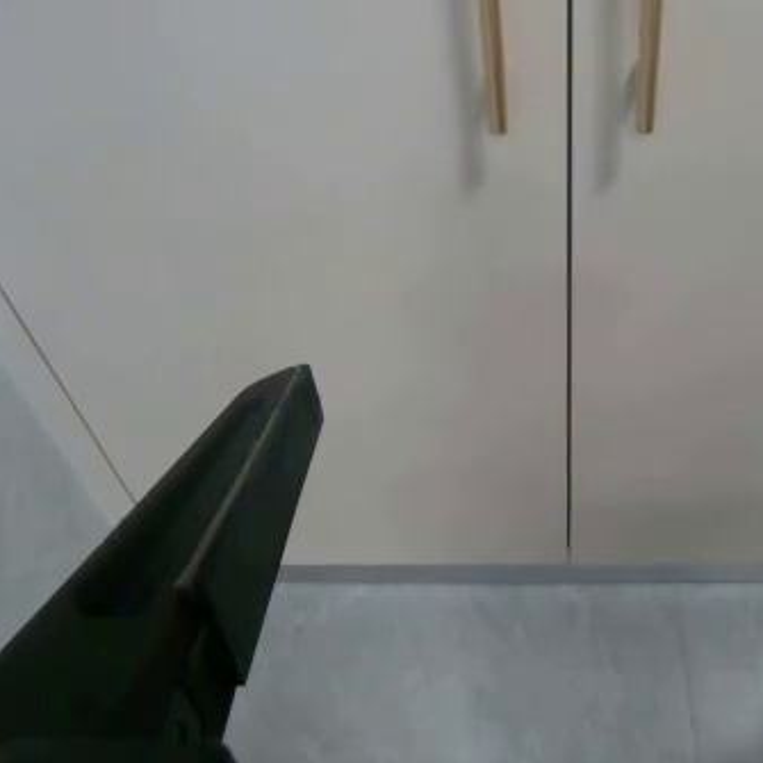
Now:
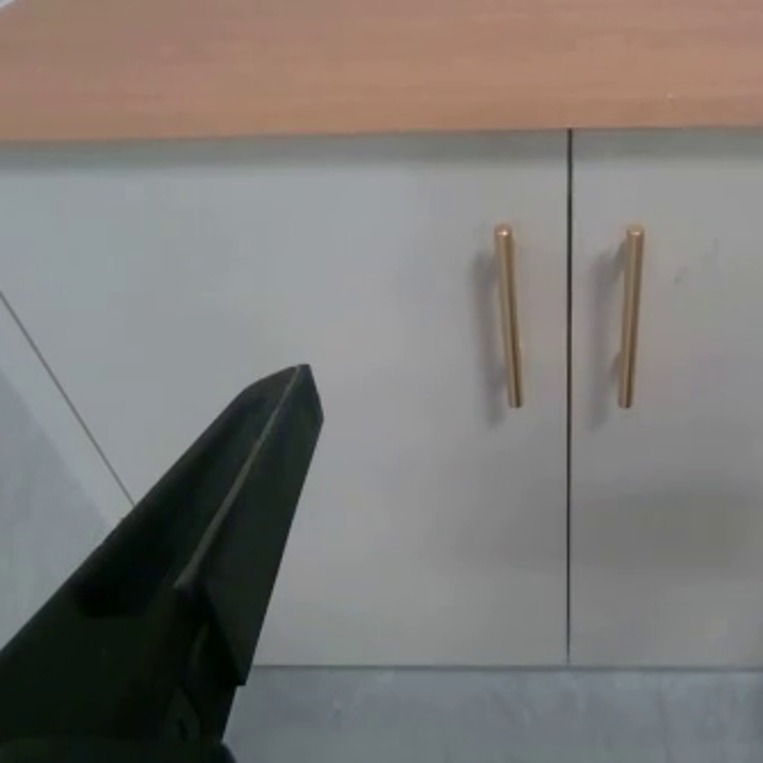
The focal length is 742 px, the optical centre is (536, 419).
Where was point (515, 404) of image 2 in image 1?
[497, 126]
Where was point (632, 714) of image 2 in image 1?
[643, 628]
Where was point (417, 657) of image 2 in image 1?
[388, 551]
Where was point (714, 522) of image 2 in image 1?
[748, 345]
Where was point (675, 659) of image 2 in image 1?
[695, 553]
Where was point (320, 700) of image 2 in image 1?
[276, 617]
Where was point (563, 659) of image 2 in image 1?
[564, 558]
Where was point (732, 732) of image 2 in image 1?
[761, 646]
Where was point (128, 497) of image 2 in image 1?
[11, 308]
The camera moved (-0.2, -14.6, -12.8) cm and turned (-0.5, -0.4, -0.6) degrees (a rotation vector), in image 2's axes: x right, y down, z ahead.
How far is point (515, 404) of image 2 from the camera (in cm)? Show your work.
Match in image 1: (497, 126)
Lens distortion: small
Without the rotation = (497, 126) rotated by (0.5, 0.4, 0.6) degrees = (505, 118)
Shift in y = 118 − 404 = -286 px
Pixels from centre = 118 − 419 = -301 px
Depth = (focal length × move down − pixels from centre × move ahead) / shift = (742 × (-14.6) − (-301) × (-12.8)) / (-286) = (-10833.2 − 3852.8) / (-286) = -14686 / (-286) = 51.3 cm
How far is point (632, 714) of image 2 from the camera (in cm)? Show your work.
Match in image 1: (643, 628)
Lens distortion: small
Without the rotation = (643, 628) rotated by (0.5, 0.4, 0.6) degrees = (646, 622)
Shift in y = 622 − 714 = -92 px
Pixels from centre = 622 − 419 = 203 px
Depth = (focal length × move down − pixels from centre × move ahead) / shift = (742 × (-14.6) − 203 × (-12.8)) / (-92) = (-10833.2 − (-2598.4)) / (-92) = -8234.8 / (-92) = 89.5 cm
